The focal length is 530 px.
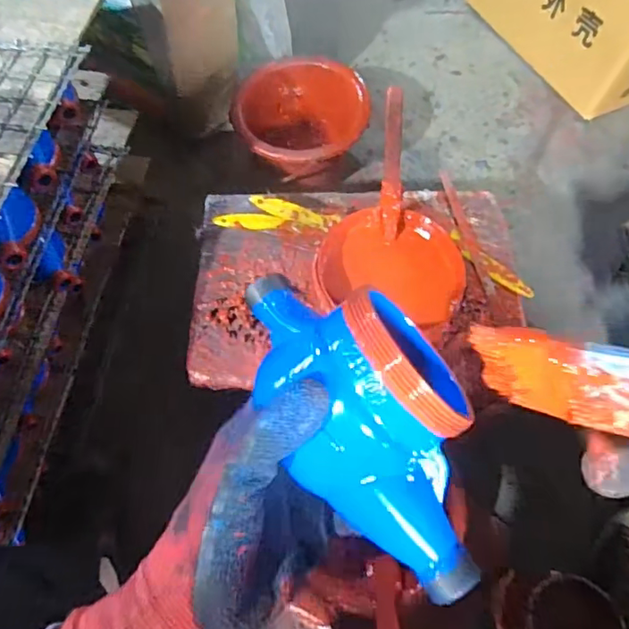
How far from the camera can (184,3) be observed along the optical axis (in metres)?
0.698

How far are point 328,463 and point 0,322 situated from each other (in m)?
0.418

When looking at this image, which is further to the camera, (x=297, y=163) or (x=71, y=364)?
(x=297, y=163)

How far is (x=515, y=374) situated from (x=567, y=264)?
733mm

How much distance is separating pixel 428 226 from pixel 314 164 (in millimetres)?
314

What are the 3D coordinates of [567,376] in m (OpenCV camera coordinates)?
(0.090, 0.021, 0.206)

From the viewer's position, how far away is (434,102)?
3.332ft

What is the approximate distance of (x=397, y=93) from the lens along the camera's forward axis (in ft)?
1.542

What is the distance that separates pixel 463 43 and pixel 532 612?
982mm

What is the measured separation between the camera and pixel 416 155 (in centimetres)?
97.2

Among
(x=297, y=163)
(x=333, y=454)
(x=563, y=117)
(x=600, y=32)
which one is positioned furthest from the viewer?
(x=563, y=117)

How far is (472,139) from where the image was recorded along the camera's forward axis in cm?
98.4

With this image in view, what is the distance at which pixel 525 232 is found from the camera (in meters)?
0.914

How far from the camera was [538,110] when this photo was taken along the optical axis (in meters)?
1.001

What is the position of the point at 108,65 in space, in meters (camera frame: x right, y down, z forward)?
(-0.349, -0.423, 0.835)

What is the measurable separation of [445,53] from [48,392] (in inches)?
37.83

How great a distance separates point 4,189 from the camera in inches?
18.12

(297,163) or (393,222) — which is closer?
(393,222)

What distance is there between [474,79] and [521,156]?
0.211 meters

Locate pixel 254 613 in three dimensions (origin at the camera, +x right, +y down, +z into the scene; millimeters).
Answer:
(-28, 128, 250)

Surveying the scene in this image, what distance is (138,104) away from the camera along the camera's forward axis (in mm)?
899

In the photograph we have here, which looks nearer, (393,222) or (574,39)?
(393,222)

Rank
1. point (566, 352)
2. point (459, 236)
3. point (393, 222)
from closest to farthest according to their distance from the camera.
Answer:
point (566, 352), point (393, 222), point (459, 236)
